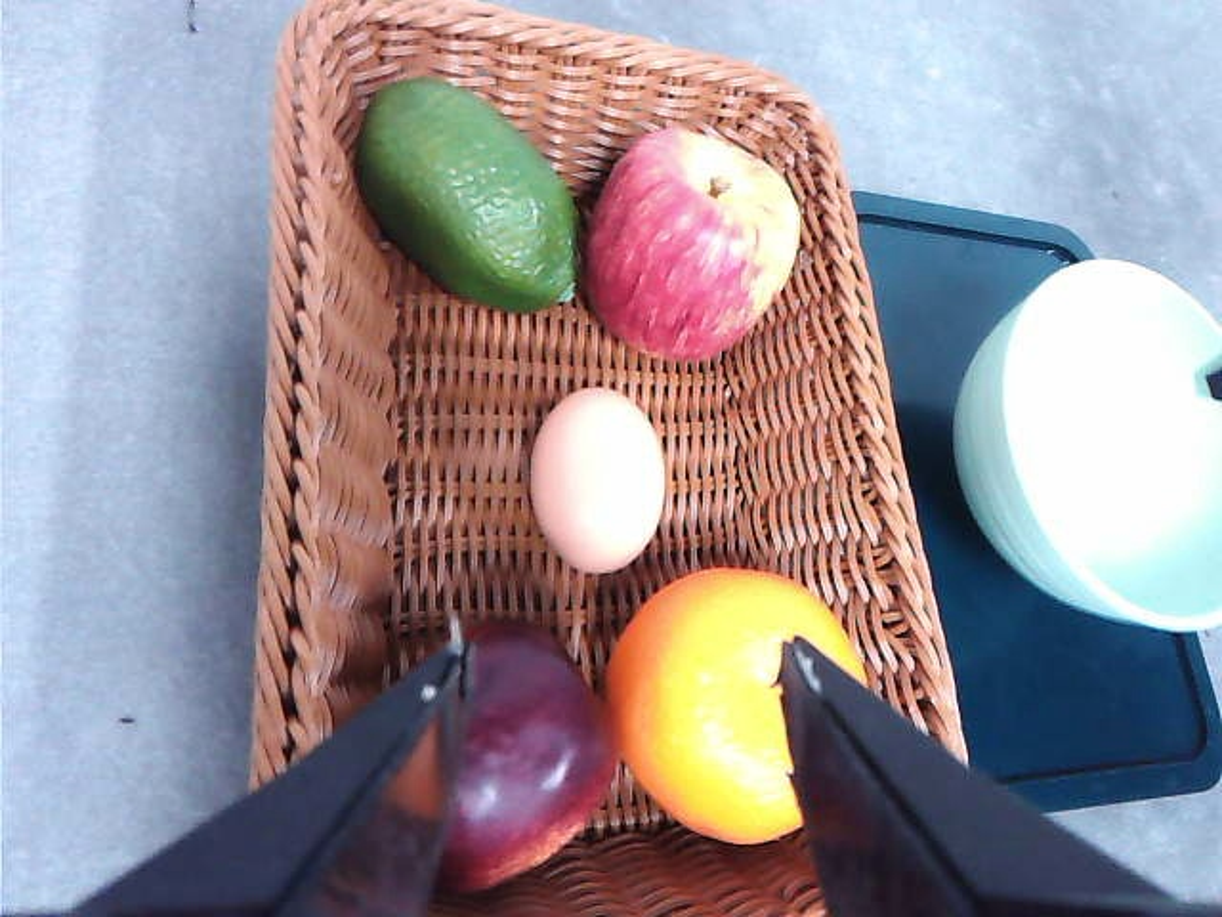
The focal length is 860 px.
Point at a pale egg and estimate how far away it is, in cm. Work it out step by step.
Location: (596, 457)
Edge pixels: (597, 388), (597, 572)
Size in pixels = 572 - 388 = 184 px
True size ≈ 5.9 cm
Depth = focal length × true size / size in pixels = 860 × 5.9 / 184 = 27.6 cm
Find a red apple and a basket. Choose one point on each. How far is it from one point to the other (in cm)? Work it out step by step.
Red apple: at (694, 224), depth ≈ 27.1 cm
Basket: at (409, 392), depth ≈ 29.5 cm
Gap in the image plane ≈ 10.8 cm
Depth gap = 29.5 - 27.1 = 2.4 cm
Total distance = √(gap in the image plane² + depth gap²) = √(10.8² + 2.4²) = 11.1 cm
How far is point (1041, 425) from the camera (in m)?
0.392
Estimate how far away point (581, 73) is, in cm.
30.9
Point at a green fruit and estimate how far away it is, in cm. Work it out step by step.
Location: (455, 186)
Edge pixels: (415, 259), (526, 138)
Size in pixels = √((526 - 415)² + (259 - 138)²) = 164 px
True size ≈ 5.4 cm
Depth = focal length × true size / size in pixels = 860 × 5.4 / 164 = 28.3 cm
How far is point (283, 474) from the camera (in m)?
0.221
